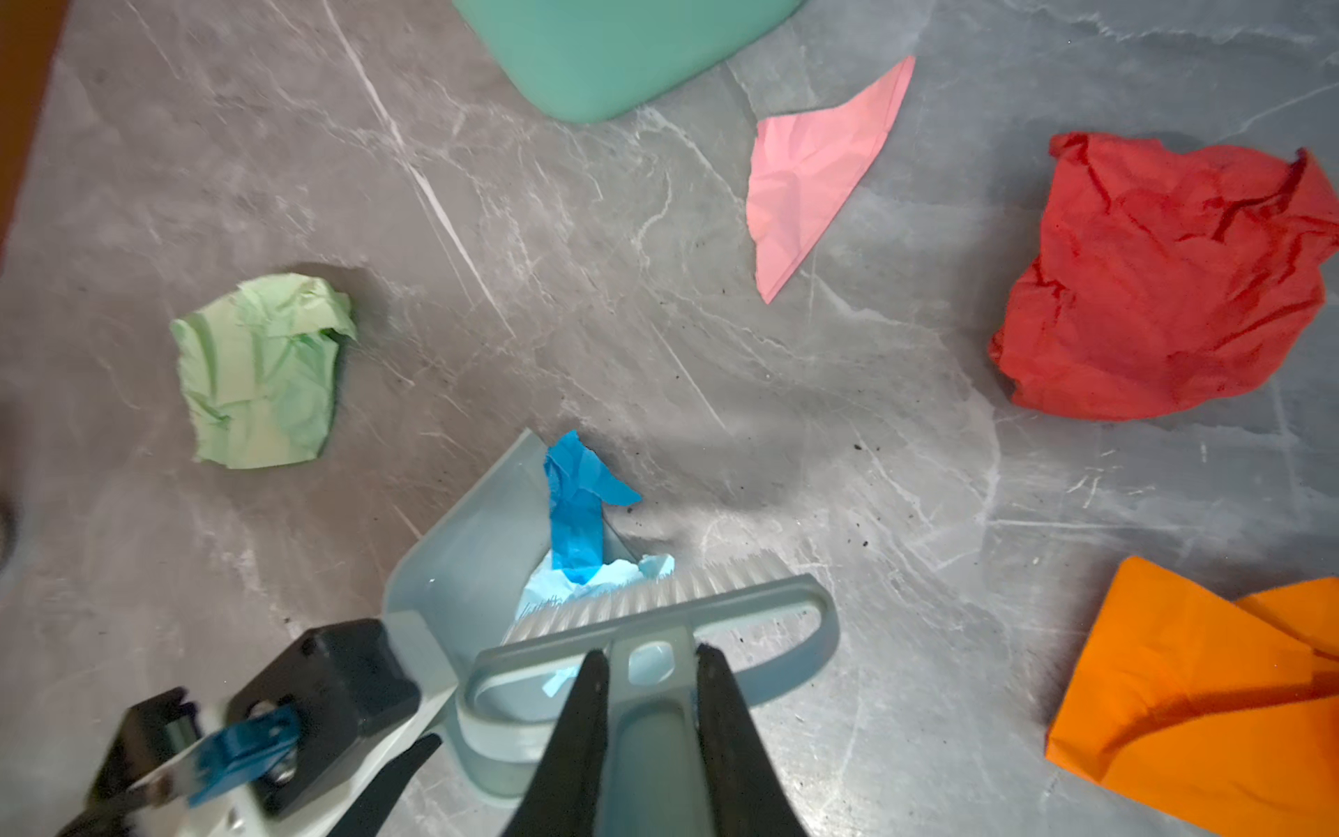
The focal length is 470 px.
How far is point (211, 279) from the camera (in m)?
0.330
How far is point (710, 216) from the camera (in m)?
0.243
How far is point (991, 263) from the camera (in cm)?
20.7
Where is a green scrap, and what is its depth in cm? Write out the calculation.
Location: (258, 347)
Edges: (254, 279), (286, 463)
Size in the image = sqrt((286 - 254)**2 + (463 - 279)**2) = 187 px
Actual size ~ 10.6 cm
Depth = focal length * actual size / size in the image = 470 * 10.6 / 187 = 26.6 cm
